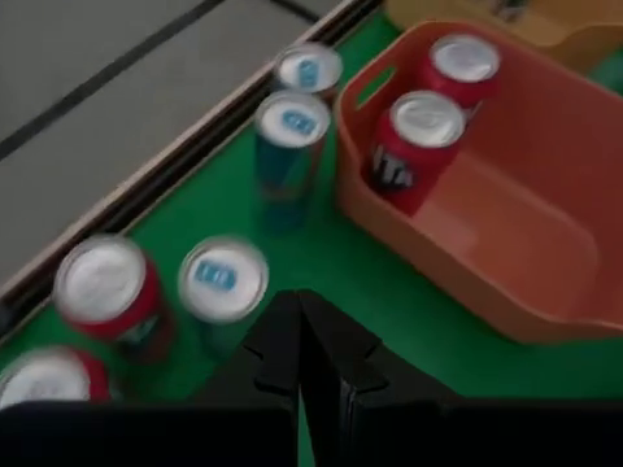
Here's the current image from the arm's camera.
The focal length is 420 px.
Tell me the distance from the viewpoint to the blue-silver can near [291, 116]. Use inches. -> About 11.9 in.
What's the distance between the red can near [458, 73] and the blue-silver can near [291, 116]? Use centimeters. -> About 15.0 cm.
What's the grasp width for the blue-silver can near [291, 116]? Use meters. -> About 0.048 m.
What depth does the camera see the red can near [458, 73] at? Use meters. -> About 0.338 m.
